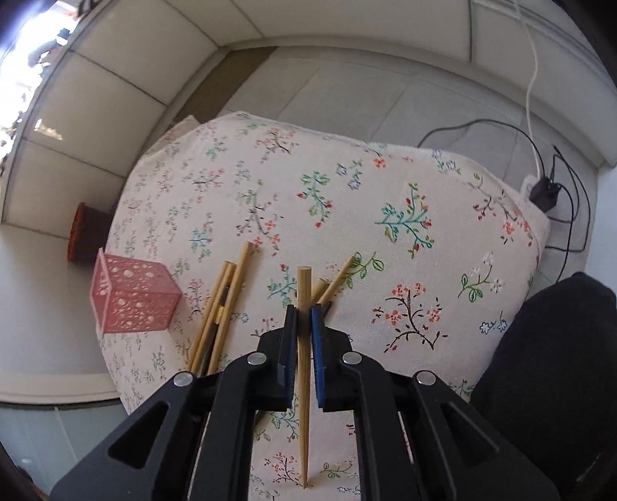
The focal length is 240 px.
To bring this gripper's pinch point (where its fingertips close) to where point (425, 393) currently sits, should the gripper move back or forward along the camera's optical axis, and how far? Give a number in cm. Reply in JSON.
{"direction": "back", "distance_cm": 7.4}

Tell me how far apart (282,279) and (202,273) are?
10.8cm

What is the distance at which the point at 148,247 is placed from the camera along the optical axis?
324 millimetres

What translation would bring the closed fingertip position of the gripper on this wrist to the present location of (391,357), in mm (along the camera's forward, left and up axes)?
(28, -64, -41)

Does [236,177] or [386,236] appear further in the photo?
[236,177]

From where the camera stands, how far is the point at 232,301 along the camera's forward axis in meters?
0.22

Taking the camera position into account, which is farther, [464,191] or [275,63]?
[275,63]

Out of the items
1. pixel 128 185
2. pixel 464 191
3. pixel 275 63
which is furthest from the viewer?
pixel 275 63

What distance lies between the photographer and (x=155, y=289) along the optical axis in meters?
0.23

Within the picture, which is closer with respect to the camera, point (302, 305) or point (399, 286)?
point (302, 305)

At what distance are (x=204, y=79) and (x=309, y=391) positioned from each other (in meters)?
1.34

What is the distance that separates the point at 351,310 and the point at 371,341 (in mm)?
29

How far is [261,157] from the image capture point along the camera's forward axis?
244mm

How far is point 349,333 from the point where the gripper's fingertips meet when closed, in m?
0.06

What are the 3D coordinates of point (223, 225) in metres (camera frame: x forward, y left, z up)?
(0.251, 0.089, 0.032)

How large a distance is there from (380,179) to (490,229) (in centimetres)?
9.9

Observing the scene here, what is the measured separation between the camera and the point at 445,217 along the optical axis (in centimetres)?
15.5

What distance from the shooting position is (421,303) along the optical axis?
0.15 metres

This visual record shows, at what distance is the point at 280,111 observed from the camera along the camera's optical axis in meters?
0.61

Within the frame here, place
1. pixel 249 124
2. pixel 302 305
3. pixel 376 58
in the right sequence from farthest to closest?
pixel 376 58, pixel 249 124, pixel 302 305

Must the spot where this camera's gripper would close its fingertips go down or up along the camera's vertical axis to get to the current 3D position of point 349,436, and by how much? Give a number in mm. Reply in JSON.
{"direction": "down", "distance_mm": 119}

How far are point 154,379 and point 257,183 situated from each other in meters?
0.33

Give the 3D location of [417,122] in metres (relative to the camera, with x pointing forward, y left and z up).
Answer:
(0.430, -0.255, 0.295)

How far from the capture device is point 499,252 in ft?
0.43

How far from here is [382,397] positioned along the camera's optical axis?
5.6 centimetres

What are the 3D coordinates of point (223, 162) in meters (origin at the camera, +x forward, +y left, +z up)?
(0.272, 0.102, 0.116)

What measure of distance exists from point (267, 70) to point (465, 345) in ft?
3.16
